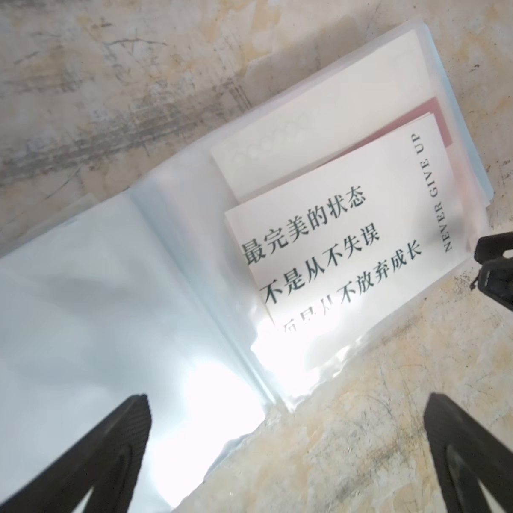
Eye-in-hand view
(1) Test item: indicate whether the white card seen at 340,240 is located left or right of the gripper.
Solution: Right, as far as I can tell.
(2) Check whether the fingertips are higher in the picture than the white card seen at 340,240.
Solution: No.
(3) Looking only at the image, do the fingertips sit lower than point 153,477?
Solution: No.
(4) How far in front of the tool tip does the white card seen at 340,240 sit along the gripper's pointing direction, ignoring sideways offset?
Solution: 8.2cm forward.
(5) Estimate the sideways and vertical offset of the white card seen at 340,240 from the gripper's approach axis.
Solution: It's 2.8cm right and 2.1cm up.
